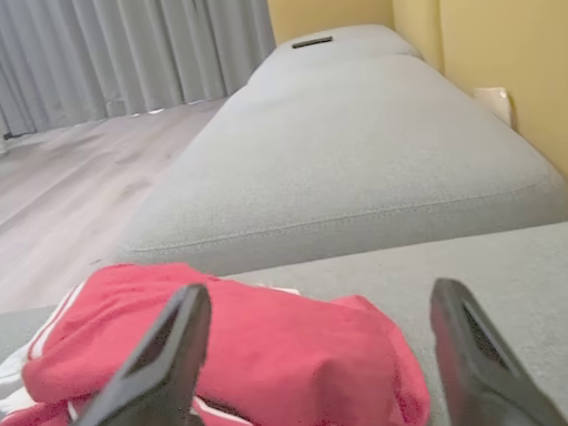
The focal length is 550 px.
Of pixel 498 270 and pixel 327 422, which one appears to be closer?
pixel 327 422

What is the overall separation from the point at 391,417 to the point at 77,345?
5.37 inches

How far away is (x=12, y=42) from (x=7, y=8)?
0.21m

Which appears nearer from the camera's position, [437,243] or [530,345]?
[530,345]

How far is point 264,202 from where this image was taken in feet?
2.13

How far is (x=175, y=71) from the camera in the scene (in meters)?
3.78

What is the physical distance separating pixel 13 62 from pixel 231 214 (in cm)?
375.4

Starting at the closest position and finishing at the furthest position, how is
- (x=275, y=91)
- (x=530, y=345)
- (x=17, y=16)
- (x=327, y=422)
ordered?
(x=327, y=422)
(x=530, y=345)
(x=275, y=91)
(x=17, y=16)

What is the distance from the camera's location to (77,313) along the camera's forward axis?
27.1 centimetres

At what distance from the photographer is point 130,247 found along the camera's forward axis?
2.159ft

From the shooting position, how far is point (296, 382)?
0.18 metres

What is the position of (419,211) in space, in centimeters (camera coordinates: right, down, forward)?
(14.9, -0.1, 59.4)

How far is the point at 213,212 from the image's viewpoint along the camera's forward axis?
2.164 ft

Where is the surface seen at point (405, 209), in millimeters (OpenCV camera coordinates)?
(134, -4, 597)

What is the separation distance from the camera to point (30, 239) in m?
1.82

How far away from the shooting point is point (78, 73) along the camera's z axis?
12.543 feet

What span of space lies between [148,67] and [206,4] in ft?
1.86

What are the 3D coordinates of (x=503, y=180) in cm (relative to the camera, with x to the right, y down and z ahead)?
(24.5, -3.6, 60.3)

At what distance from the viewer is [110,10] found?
3662 mm

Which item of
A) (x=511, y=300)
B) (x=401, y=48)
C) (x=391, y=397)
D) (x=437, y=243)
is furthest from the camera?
(x=401, y=48)

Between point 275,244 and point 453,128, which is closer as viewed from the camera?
point 275,244

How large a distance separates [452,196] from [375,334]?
0.40m

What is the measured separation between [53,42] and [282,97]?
3161 millimetres
